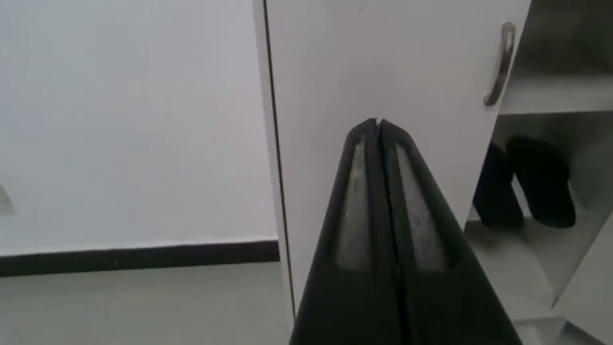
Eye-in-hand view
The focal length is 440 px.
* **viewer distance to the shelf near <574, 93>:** 61.1 cm
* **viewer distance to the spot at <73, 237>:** 104.8 cm
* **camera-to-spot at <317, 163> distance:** 52.3 cm
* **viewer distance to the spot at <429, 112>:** 48.7 cm
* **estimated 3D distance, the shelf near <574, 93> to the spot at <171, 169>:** 74.0 cm
